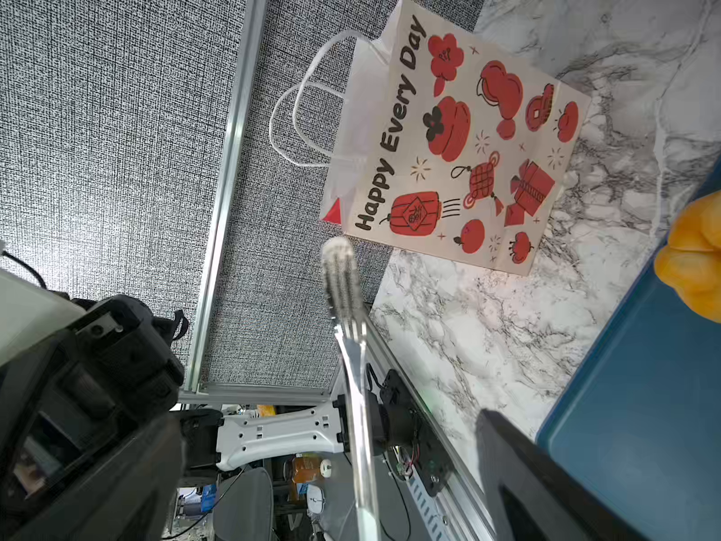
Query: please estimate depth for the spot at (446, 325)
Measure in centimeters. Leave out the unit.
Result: 53.3
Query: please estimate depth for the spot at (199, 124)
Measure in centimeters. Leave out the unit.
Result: 53.0
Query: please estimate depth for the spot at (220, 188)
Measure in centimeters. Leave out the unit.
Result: 55.0
